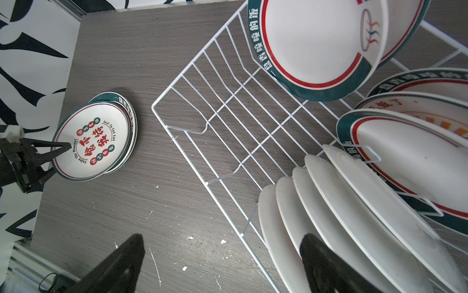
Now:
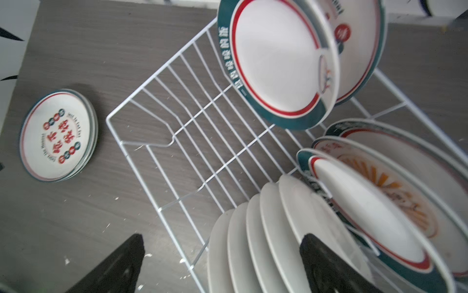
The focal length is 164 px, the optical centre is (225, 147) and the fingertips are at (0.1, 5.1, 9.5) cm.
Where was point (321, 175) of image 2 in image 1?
[365, 140]
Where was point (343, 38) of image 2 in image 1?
out of view
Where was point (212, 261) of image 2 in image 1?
[266, 228]
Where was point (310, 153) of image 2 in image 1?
[356, 116]
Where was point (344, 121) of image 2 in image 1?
[393, 77]
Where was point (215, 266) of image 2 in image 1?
[270, 233]
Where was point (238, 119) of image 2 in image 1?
[270, 100]
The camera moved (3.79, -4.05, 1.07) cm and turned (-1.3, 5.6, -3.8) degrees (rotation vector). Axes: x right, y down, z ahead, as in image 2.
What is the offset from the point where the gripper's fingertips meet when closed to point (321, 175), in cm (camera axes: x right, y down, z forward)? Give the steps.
In image 1: (365, 140)
Lens distortion: small
Corrected for the turn = (365, 140) rotated by (1.3, -5.6, 3.8) degrees = (340, 145)
Shift in y = 145 - 175 = -30 px
Pixels from centre = 145 - 147 = -2 px
Depth = (focal length * move down - pixels from centre * move ahead) / shift = (164 * (-4.05) - (-2) * 1.07) / (-30) = (-664.2 - (-2.14)) / (-30) = -662.06 / (-30) = 22.1 cm
Right of the camera ≈ 13.0 cm
Down from the camera ≈ 3.5 cm
From the fingertips = (right, down, depth) - fingertips = (13.0, 3.5, 22.1) - (0.1, 5.1, 9.5) = (12.9, -1.6, 12.6) cm
Would the fingertips close on that exact spot? no
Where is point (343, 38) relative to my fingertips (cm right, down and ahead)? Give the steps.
In image 1: out of view, so can't triangulate
Estimated depth ≈ 18.8 cm
Right of the camera ≈ 13.6 cm
Down from the camera ≈ -11.7 cm
From the fingertips = (right, down, depth) - fingertips = (13.6, -11.7, 18.8) - (0.1, 5.1, 9.5) = (13.5, -16.8, 9.3) cm
Would the fingertips close on that exact spot? no
